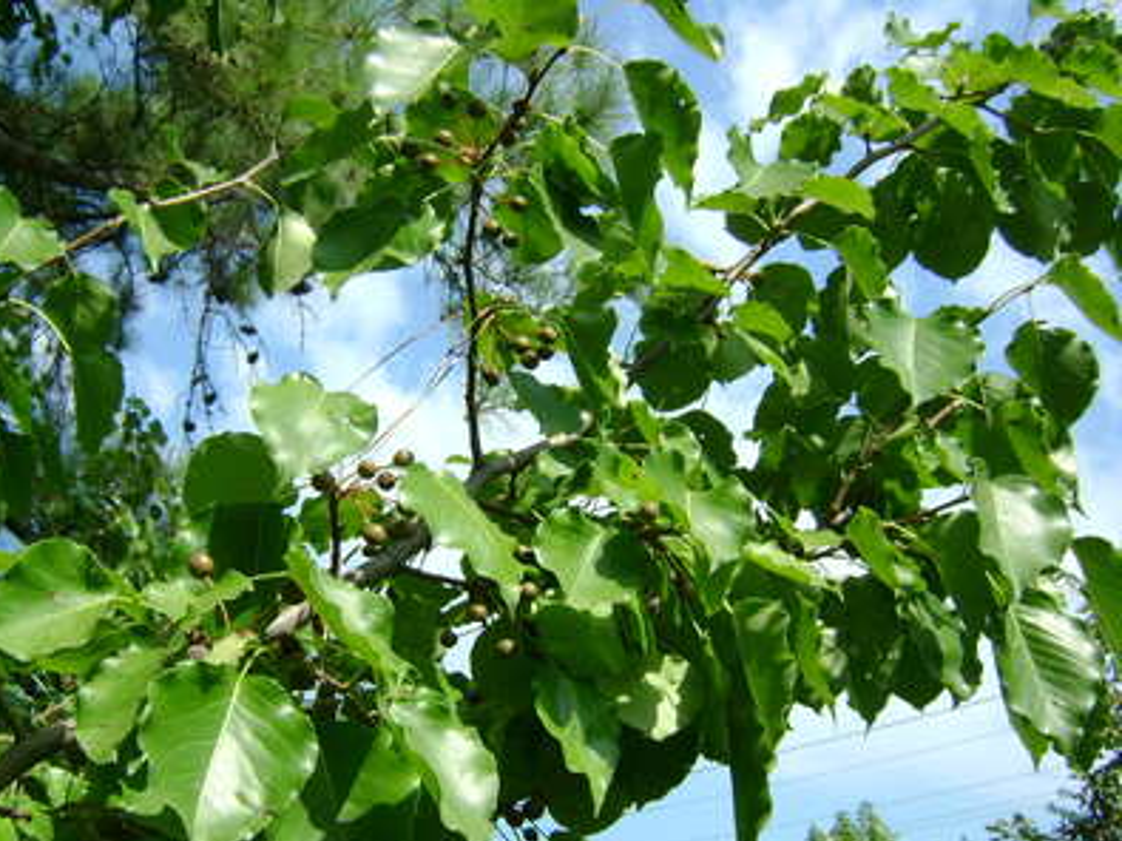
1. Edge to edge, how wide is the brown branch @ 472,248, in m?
0.005 m
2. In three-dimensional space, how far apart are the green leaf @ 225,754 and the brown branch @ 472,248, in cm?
27.9 cm
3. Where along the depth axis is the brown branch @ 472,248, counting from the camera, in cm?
91.9 cm
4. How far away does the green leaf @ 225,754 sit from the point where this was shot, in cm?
75.3 cm
